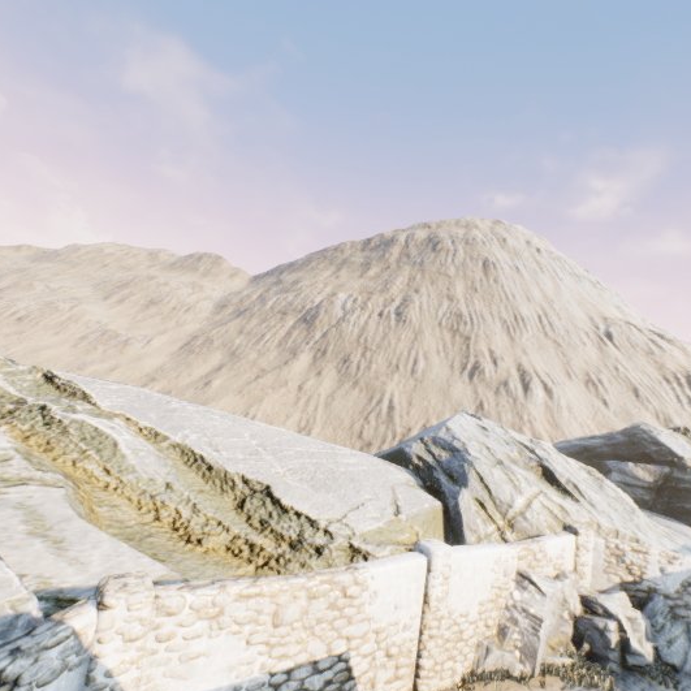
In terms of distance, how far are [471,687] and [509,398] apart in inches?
1484

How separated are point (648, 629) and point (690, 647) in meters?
1.31

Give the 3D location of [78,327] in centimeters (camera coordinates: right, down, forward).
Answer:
(-3988, -275, 6518)

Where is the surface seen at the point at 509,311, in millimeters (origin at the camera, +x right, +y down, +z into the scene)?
(24241, -4973, 59836)

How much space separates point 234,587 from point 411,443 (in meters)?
11.9

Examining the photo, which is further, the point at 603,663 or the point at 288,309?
the point at 288,309

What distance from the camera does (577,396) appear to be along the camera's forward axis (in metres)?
46.1

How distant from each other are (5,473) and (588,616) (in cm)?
1524

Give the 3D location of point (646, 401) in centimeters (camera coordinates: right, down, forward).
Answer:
(3457, 642, 4580)

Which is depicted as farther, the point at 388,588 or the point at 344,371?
the point at 344,371

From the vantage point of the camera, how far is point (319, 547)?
1069 centimetres

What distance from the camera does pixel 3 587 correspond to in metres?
5.93

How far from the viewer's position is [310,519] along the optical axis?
11191 mm

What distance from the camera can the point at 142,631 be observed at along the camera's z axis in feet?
20.5

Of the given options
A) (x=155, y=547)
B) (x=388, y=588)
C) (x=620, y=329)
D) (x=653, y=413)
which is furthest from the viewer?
(x=620, y=329)

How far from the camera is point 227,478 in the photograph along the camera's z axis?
12.0m

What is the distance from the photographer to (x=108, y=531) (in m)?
9.68

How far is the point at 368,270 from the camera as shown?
3092 inches

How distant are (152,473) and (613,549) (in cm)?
1394

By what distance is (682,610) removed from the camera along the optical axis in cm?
1207

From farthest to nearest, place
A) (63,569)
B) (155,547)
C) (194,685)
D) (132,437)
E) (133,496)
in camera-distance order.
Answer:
(132,437) > (133,496) > (155,547) > (63,569) > (194,685)

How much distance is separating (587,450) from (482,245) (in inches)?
2232

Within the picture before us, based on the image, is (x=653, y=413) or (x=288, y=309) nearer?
(x=653, y=413)
